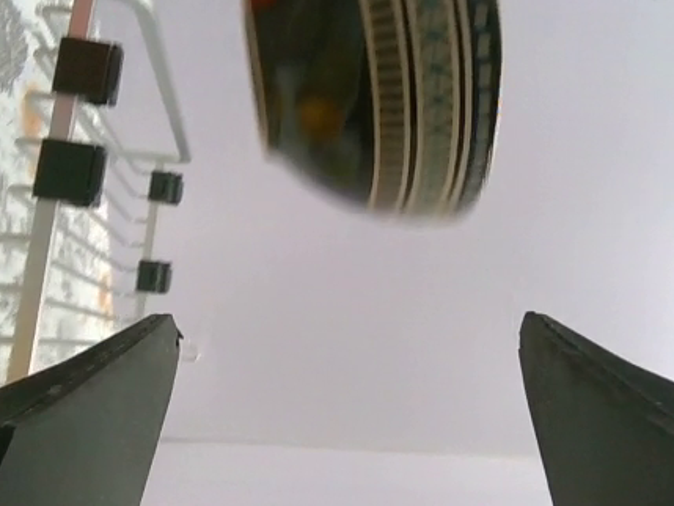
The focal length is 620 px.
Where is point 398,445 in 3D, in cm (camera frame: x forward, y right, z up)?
(92.6, 9.2, -28.8)

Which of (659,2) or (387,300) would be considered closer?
(659,2)

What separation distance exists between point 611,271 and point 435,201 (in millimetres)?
679

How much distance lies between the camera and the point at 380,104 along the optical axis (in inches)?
6.22

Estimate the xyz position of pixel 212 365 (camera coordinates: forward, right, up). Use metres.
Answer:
(0.833, -0.166, -0.150)

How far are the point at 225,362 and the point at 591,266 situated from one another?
1.616 feet

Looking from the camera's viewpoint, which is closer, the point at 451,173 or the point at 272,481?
the point at 451,173

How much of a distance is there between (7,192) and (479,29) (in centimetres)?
35.6

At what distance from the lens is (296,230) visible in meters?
0.735

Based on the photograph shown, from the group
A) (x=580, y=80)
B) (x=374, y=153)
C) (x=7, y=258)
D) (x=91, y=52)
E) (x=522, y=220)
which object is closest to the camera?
(x=374, y=153)

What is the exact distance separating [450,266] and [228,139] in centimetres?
30.9

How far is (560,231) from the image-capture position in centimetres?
74.4

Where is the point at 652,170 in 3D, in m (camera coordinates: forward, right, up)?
(0.706, 0.369, 0.096)

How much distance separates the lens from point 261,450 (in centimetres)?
90.5

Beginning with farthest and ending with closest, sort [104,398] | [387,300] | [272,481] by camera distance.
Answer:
[272,481], [387,300], [104,398]

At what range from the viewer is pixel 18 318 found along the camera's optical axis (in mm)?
279

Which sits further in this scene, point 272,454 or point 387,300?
point 272,454

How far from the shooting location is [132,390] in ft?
0.393

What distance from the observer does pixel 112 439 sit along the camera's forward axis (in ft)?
0.362

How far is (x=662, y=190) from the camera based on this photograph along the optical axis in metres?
0.720

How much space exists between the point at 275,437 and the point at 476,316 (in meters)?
0.345

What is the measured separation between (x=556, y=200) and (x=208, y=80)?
0.417 m

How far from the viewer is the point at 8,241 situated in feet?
1.363
